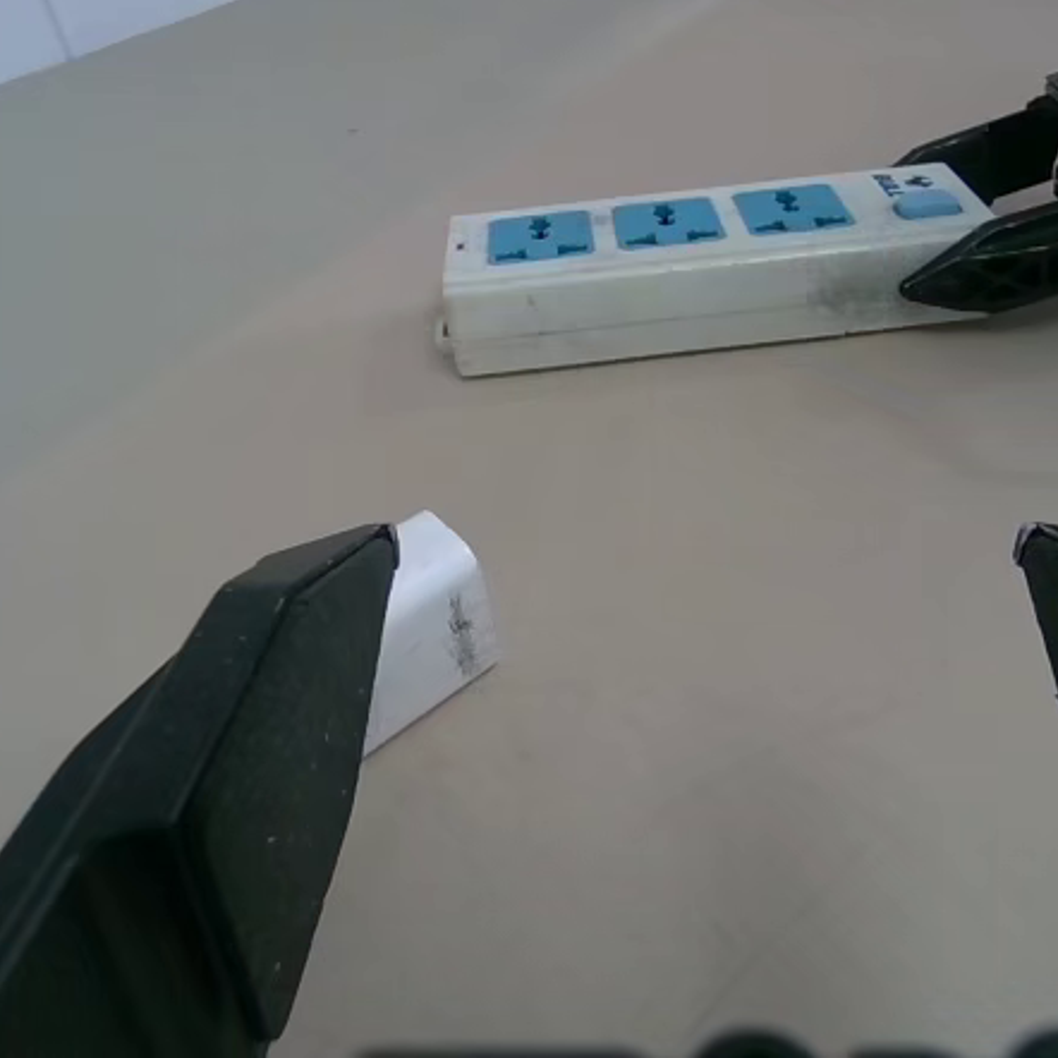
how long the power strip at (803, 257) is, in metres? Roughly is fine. 0.15 metres
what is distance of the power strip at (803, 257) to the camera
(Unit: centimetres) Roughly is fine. 28 centimetres
